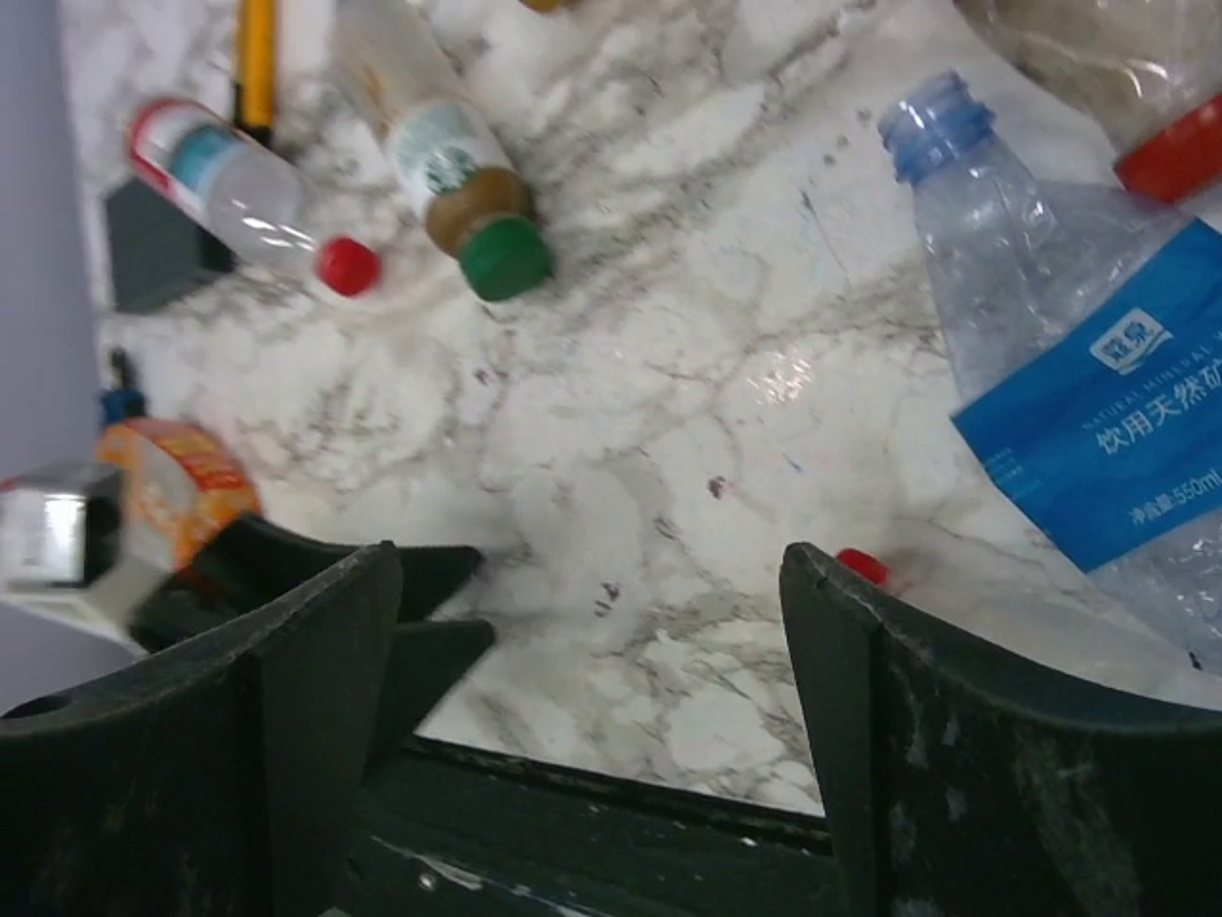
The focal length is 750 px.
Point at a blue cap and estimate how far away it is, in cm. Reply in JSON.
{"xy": [940, 123], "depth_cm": 23.3}
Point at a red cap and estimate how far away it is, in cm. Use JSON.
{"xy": [350, 266], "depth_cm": 42.1}
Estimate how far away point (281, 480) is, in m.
0.533
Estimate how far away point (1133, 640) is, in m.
0.239
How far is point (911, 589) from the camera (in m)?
0.279
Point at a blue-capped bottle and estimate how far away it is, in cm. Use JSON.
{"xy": [1075, 291], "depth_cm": 20.4}
